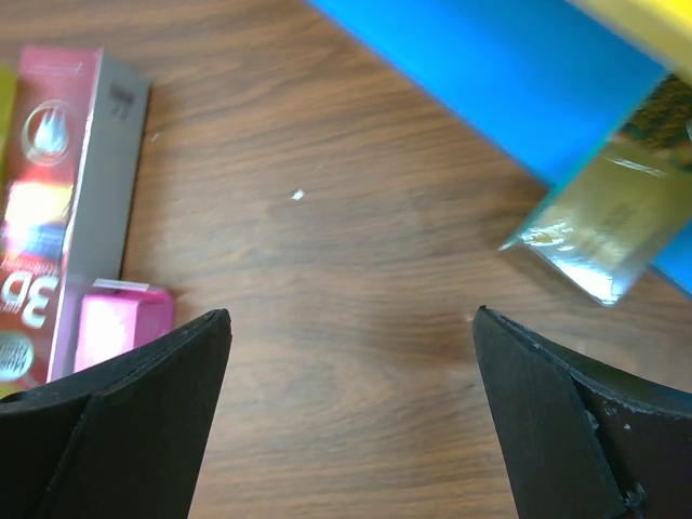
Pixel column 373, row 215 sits 25 centimetres from the camera.
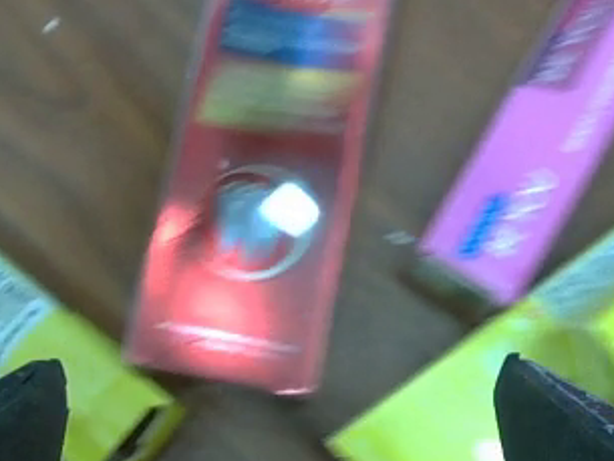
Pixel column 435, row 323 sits 27 centimetres from the camera.
